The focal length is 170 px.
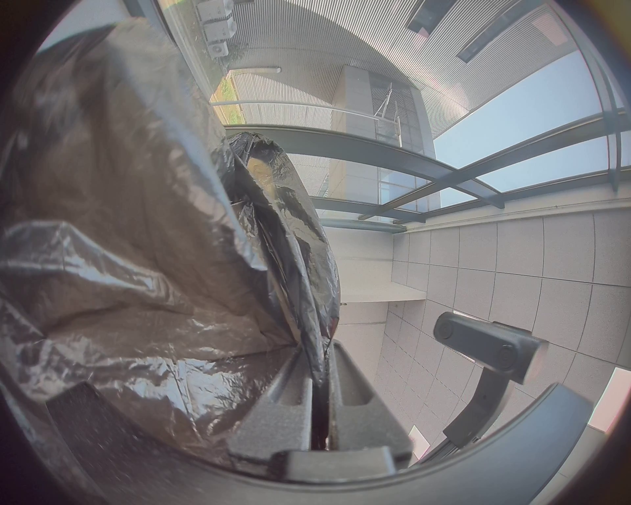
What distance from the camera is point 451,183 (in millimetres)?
1046

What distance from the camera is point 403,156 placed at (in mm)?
993

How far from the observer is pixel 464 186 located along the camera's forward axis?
106.4 centimetres

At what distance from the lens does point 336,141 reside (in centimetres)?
94.0
